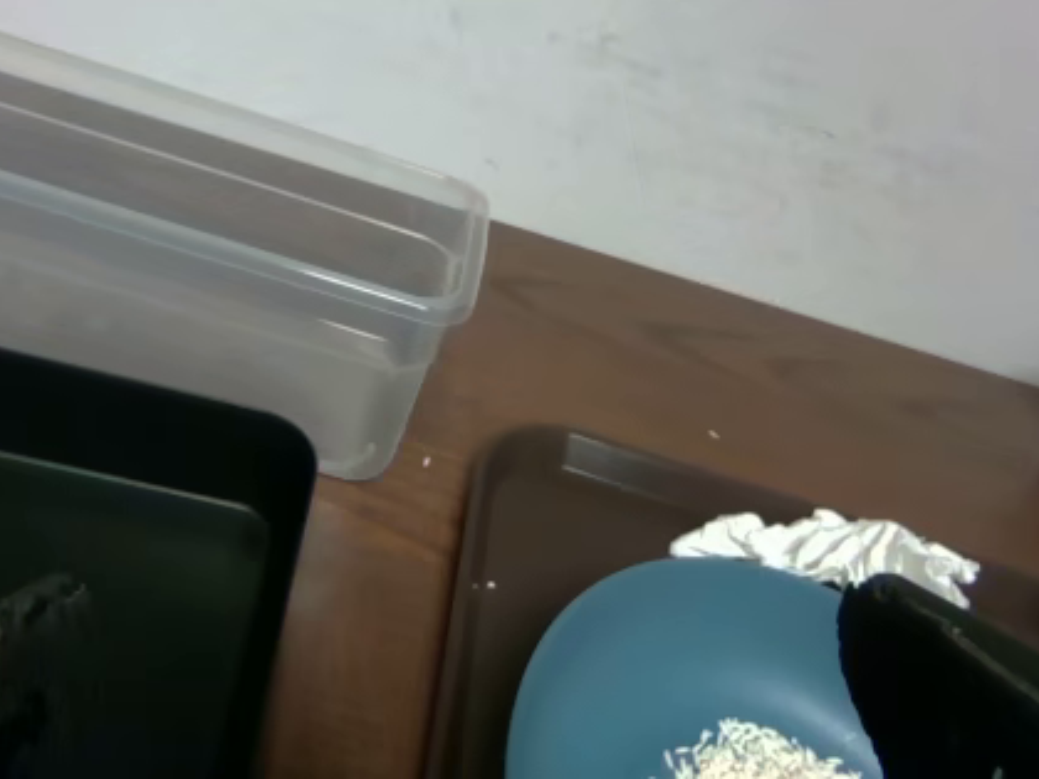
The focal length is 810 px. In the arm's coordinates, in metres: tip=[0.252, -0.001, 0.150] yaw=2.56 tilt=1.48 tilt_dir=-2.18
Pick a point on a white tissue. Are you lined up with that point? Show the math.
White tissue: at (834, 547)
Going straight down, the gripper lands: below the picture
Gap right in the picture ≈ 0.213 m
Gap up in the picture ≈ 0.191 m
Picture right, in the arm's axes = (cos(yaw), sin(yaw)) = (cos(2.56), sin(2.56)) = (-0.836, 0.549)
Picture up, in the arm's axes = (-sin(yaw), cos(yaw)) = (-0.549, -0.836)
Move = gap right × picture right + gap up × picture up = 0.213 × (-0.836, 0.549) + 0.191 × (-0.549, -0.836) = (-0.283, -0.043) m
Goal = tip + move = (0.252, -0.001) + (-0.283, -0.043) = (-0.031, -0.044) m
Distance to move = √((-0.283)² + (-0.043)²) = 0.286 m
Lined up (within 0.02 m)? 0.286 ≥ 0.02, so no
